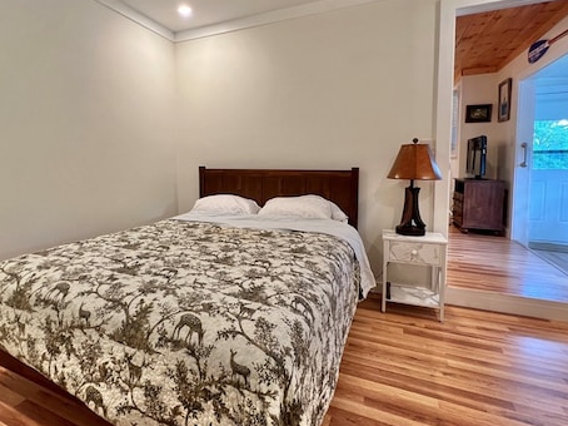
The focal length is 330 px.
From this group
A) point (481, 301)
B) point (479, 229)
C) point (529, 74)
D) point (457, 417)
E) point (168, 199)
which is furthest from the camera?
point (479, 229)

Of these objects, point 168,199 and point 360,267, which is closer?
point 360,267

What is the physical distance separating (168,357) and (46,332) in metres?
0.64

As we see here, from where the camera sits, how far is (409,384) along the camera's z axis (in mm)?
1962

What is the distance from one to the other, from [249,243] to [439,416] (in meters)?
1.24

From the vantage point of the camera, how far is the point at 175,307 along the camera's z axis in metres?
1.19

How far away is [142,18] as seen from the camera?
9.77 ft

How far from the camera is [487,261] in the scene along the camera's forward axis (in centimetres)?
399

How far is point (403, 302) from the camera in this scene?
2809 mm

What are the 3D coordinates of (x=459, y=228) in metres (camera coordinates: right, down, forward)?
(2.70, 0.22, 5.72)

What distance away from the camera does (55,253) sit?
1692mm

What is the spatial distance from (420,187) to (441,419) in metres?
1.78

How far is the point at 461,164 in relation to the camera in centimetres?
618

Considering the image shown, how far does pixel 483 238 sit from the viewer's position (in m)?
5.10

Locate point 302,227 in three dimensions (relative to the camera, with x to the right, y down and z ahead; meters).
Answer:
(0.11, 0.10, 2.51)

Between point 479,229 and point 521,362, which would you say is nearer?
point 521,362

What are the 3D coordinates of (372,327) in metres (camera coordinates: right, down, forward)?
(0.61, 0.82, 2.59)

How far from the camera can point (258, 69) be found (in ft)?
10.8

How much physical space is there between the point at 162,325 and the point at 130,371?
210mm

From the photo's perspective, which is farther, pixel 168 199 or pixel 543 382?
pixel 168 199

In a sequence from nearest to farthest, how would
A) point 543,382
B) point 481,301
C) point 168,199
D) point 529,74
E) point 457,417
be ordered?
1. point 457,417
2. point 543,382
3. point 481,301
4. point 168,199
5. point 529,74

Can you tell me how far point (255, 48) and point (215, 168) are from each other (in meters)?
1.31

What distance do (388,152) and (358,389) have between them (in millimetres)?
1931
